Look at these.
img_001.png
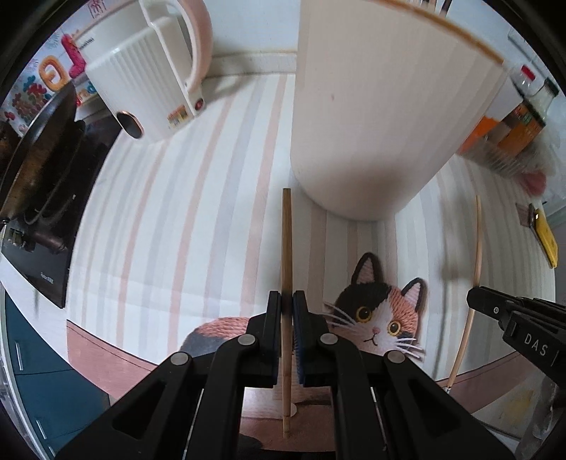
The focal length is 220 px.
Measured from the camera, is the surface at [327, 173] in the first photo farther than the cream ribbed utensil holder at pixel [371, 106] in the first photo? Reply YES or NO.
YES

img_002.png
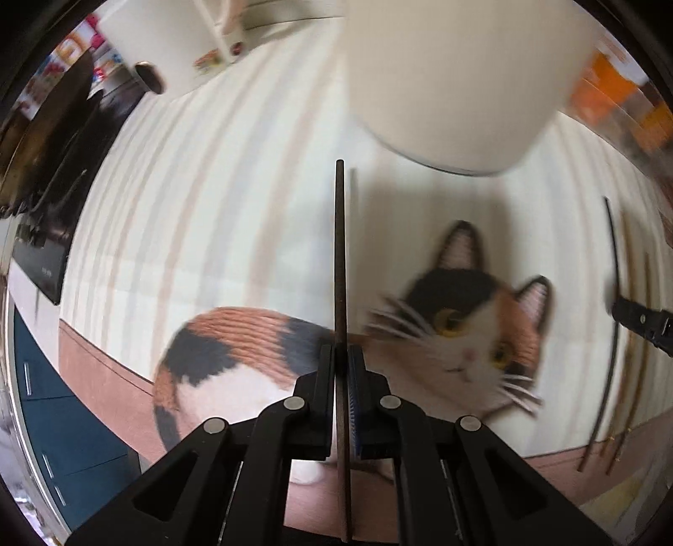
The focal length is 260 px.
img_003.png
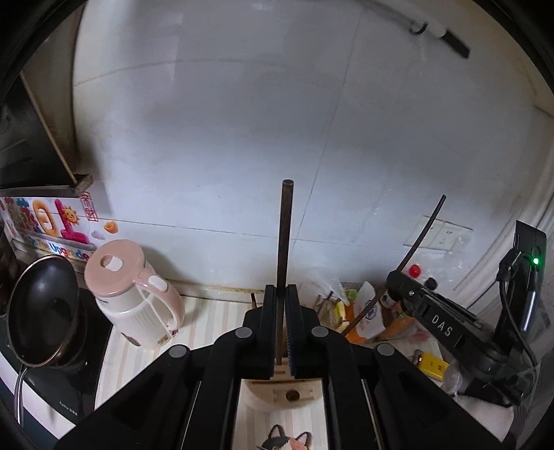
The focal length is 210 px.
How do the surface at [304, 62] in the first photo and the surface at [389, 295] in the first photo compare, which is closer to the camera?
the surface at [304, 62] in the first photo

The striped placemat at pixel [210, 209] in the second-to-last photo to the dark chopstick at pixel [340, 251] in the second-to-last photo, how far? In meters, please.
roughly 0.101 m

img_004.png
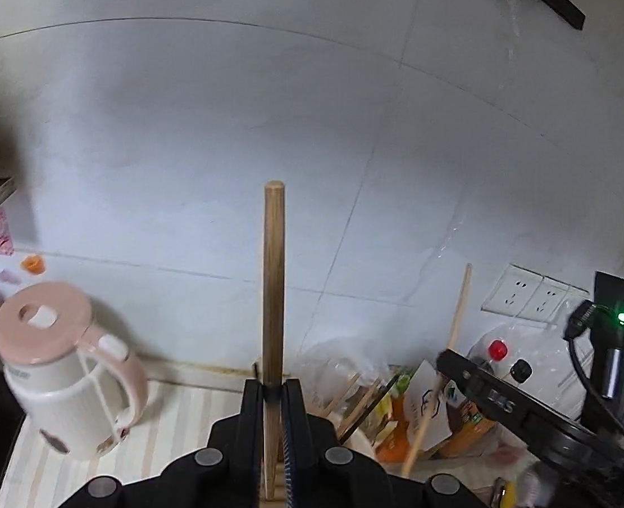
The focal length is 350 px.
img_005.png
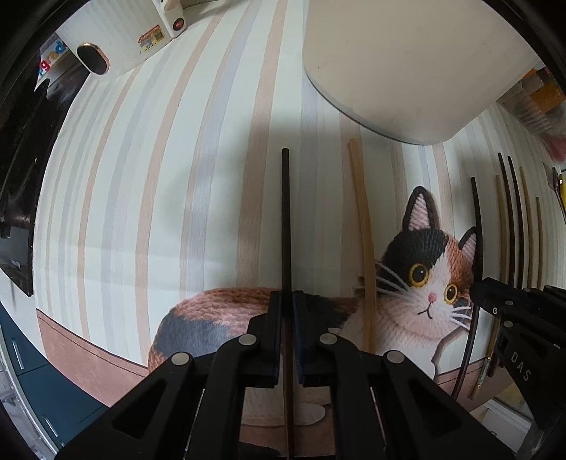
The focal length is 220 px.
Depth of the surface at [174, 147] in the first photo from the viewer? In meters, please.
roughly 0.266 m

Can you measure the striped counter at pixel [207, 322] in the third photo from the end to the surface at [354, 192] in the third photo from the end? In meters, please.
roughly 0.449 m

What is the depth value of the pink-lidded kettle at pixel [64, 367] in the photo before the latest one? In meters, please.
roughly 0.277 m

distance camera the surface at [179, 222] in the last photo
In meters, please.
roughly 0.135 m

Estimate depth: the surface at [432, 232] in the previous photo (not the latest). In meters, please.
roughly 0.422 m

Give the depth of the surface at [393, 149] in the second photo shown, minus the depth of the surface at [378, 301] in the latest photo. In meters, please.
0.021 m

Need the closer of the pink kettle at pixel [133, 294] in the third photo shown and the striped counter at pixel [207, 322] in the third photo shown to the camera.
the pink kettle

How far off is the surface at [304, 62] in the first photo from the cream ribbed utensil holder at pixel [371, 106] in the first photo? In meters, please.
roughly 0.055 m

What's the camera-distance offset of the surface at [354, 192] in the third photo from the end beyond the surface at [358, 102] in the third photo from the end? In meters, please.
roughly 0.106 m

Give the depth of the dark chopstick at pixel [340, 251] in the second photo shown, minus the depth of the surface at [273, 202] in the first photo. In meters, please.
-0.098 m

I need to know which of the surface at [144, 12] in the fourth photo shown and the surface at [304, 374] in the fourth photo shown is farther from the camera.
the surface at [304, 374] in the fourth photo shown

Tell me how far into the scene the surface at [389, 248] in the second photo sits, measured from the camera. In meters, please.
roughly 0.145 m

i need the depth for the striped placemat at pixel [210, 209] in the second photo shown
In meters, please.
roughly 0.162 m

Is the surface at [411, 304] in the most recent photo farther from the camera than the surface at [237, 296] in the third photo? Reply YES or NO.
NO

